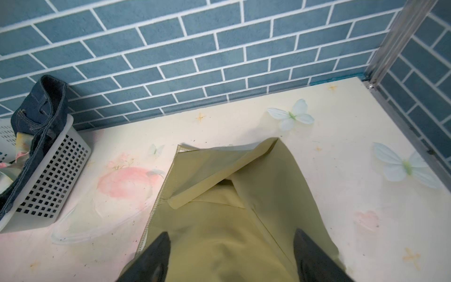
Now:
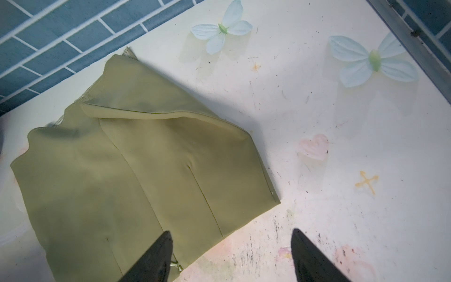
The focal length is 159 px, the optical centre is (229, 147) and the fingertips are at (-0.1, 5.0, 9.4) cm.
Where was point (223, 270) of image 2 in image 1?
out of view
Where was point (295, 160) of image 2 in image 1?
[352, 226]
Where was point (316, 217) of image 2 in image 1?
[373, 278]
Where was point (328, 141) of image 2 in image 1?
[377, 217]
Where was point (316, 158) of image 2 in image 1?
[369, 229]
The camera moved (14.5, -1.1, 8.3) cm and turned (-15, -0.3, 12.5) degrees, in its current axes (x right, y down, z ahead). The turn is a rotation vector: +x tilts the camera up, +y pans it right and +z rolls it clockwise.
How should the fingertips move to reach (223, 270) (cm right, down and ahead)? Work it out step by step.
Same point in image 1: out of view, so can't triangulate
Depth by eye ≈ 20.4 cm
Right of the camera ≈ -0.8 cm
Down from the camera ≈ 14.8 cm
Offset = (right, down, depth) - fingertips = (-0.8, 14.8, 20.4) - (-0.1, 5.0, 9.4) = (-0.7, 9.8, 11.0) cm
Between the fingers? no
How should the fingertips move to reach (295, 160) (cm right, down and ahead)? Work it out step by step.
Same point in image 1: (352, 226)
Lens distortion: small
Corrected for the turn = (352, 226) rotated by (15, 0.3, -12.5) degrees = (354, 154)
Disparity in x = 354 - 295 = 59 px
Pixels from centre = 354 - 229 = 125 px
Depth = (focal length × move right - pixels from centre × move ahead) / disparity = (159 × 14.5 - 125 × 8.3) / 59 = (2305.5 - 1037.5) / 59 = 1268 / 59 = 21.5 cm
Right of the camera ≈ 9.0 cm
Down from the camera ≈ 1.6 cm
Offset = (right, down, depth) - fingertips = (9.0, 1.6, 21.5) - (-0.1, 5.0, 9.4) = (9.1, -3.4, 12.1) cm
Between the fingers? no
